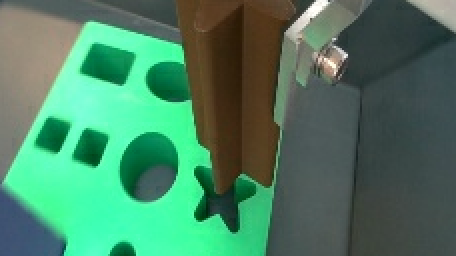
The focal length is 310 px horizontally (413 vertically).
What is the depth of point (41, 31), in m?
0.41
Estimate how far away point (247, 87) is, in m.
0.14
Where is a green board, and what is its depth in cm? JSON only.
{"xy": [117, 115], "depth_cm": 30.0}
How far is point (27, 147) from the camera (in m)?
0.28
